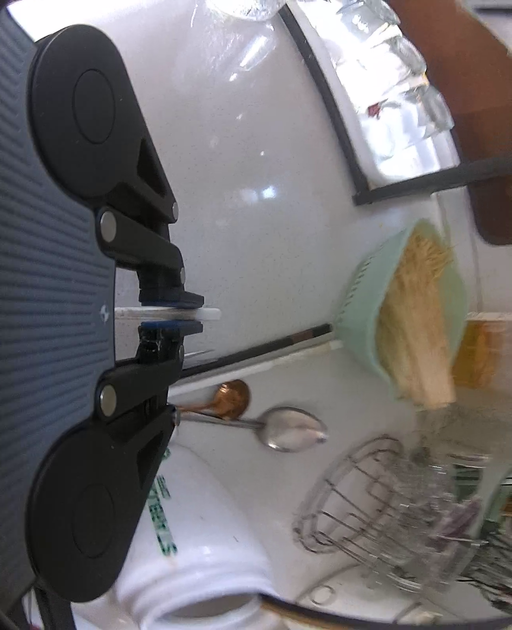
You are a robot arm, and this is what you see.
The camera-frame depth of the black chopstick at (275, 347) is 8.7 in.
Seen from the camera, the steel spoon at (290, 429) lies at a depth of 8.5 in.
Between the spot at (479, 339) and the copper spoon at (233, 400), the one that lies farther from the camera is the spot at (479, 339).
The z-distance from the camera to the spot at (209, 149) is 7.4 in.
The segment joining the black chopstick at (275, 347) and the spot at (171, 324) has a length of 5.0 in.
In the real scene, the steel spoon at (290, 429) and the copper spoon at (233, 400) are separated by 2.0 in, point to point.
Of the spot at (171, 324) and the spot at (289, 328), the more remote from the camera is the spot at (289, 328).
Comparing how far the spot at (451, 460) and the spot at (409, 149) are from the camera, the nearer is the spot at (451, 460).
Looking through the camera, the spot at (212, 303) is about 7.8 in away.
